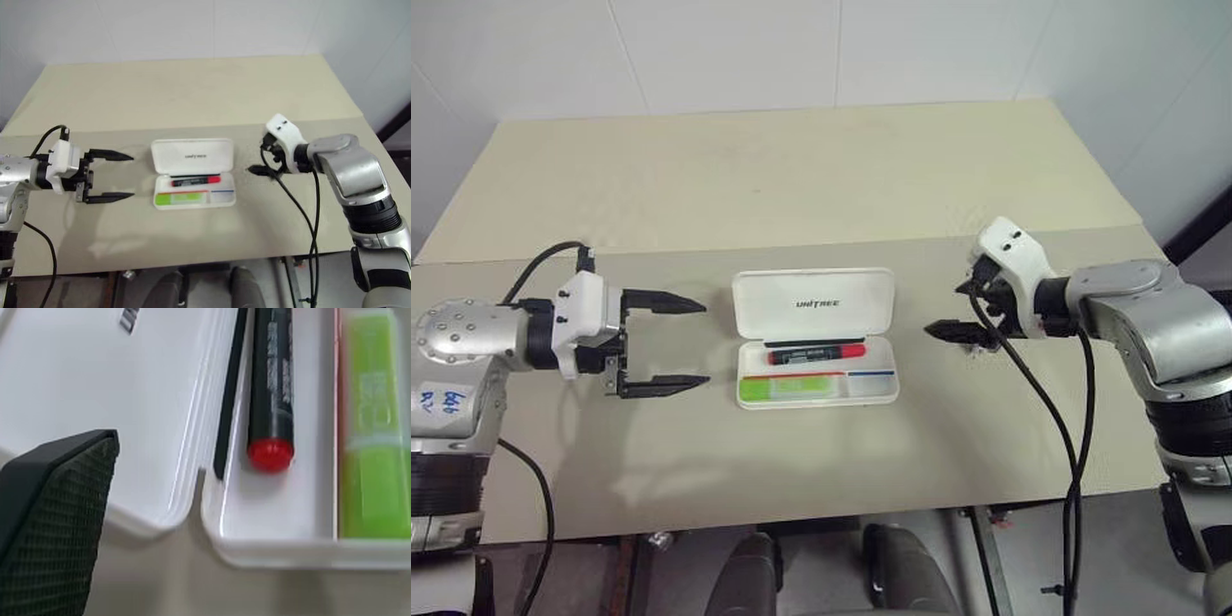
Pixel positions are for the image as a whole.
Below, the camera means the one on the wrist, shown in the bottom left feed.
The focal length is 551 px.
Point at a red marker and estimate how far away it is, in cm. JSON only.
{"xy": [271, 362], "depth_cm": 25.1}
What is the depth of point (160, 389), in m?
0.24
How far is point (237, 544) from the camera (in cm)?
20.6
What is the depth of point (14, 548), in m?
0.06
